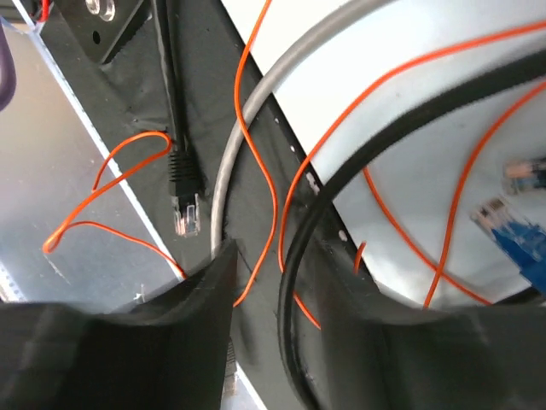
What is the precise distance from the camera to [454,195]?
12.0cm

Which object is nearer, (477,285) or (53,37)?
(477,285)

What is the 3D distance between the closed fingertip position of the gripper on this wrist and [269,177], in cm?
3.1

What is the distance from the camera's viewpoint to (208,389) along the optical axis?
0.279 feet

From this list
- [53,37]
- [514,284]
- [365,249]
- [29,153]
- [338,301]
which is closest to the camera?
[338,301]

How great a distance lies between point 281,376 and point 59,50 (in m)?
0.242

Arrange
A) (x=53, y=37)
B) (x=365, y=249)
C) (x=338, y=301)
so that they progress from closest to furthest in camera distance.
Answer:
1. (x=338, y=301)
2. (x=365, y=249)
3. (x=53, y=37)

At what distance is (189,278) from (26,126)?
0.248 m

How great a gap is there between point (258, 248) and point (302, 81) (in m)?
0.087

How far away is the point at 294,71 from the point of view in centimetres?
13.3

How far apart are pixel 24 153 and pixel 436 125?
0.311 meters

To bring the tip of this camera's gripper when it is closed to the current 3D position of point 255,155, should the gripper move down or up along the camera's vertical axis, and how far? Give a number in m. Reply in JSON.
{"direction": "up", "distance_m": 0.040}

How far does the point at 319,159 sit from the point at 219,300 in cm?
7.4

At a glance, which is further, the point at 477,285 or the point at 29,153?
the point at 29,153

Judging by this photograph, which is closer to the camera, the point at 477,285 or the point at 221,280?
the point at 221,280

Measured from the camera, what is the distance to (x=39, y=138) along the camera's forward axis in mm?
253

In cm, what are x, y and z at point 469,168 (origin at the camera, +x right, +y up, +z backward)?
(6.6, 1.3, -11.4)

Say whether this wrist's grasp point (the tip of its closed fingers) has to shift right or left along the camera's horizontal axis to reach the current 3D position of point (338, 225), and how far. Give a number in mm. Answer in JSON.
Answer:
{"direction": "right", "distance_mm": 29}

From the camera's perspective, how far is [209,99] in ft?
0.516

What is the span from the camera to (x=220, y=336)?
0.101 metres

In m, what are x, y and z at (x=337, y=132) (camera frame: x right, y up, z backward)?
(0.024, 0.030, -0.134)

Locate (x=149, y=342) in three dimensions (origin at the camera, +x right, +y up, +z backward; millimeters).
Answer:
(-18, -19, -47)

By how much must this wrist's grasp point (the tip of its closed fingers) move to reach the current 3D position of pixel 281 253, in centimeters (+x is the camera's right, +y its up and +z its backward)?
(0.4, -0.6, -1.8)

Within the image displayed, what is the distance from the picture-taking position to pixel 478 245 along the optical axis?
12.3 cm

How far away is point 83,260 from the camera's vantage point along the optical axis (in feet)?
0.971

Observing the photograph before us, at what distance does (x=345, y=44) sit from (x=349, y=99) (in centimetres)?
1.9

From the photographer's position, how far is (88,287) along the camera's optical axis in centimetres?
31.2
